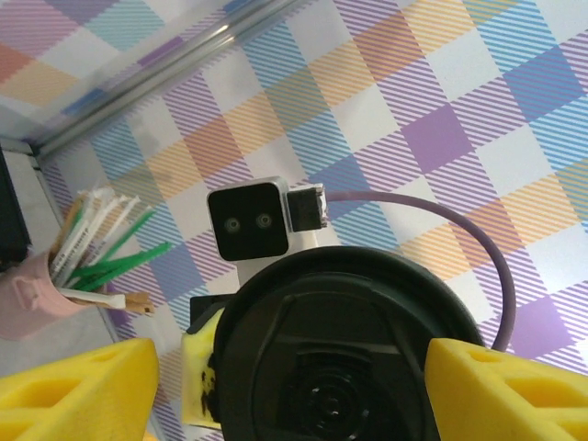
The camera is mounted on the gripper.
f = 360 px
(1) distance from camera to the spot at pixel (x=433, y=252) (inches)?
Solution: 24 in
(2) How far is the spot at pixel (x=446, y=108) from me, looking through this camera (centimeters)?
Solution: 59 cm
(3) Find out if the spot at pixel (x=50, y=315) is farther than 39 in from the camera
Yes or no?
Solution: no
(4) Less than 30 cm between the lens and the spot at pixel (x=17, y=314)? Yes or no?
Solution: no
